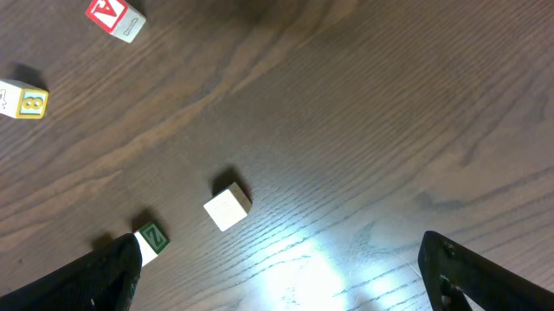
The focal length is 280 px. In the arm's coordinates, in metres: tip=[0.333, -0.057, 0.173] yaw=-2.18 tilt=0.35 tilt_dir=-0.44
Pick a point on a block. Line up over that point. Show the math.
Block: pixel (229, 204)
Where the gripper would land: (286, 174)
Gap right in the picture ≈ -0.051 m
Gap up in the picture ≈ -0.023 m
Picture right, in the arm's axes = (cos(yaw), sin(yaw)) = (cos(-2.18), sin(-2.18)) = (-0.572, -0.820)
Picture up, in the arm's axes = (-sin(yaw), cos(yaw)) = (0.820, -0.572)
Move = gap right × picture right + gap up × picture up = -0.051 × (-0.572, -0.820) + (-0.023) × (0.820, -0.572) = (0.010, 0.055) m
Goal = tip + move = (0.333, -0.057) + (0.010, 0.055) = (0.343, -0.002) m
Length of the move = √(0.010² + 0.055²) = 0.056 m
Lined up before the move (within 0.02 m)? 0.056 ≥ 0.02, so no
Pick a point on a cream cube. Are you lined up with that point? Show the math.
Cream cube: pixel (116, 16)
Where the gripper would land: (286, 174)
Gap right in the picture ≈ -0.150 m
Gap up in the picture ≈ 0.142 m
Picture right, in the arm's axes = (cos(yaw), sin(yaw)) = (cos(-2.18), sin(-2.18)) = (-0.572, -0.820)
Picture up, in the arm's axes = (-sin(yaw), cos(yaw)) = (0.820, -0.572)
Move = gap right × picture right + gap up × picture up = -0.150 × (-0.572, -0.820) + 0.142 × (0.820, -0.572) = (0.202, 0.042) m
Goal = tip + move = (0.333, -0.057) + (0.202, 0.042) = (0.535, -0.015) m
Length of the move = √(0.202² + 0.042²) = 0.206 m
Lined up (within 0.02 m)? 0.206 ≥ 0.02, so no
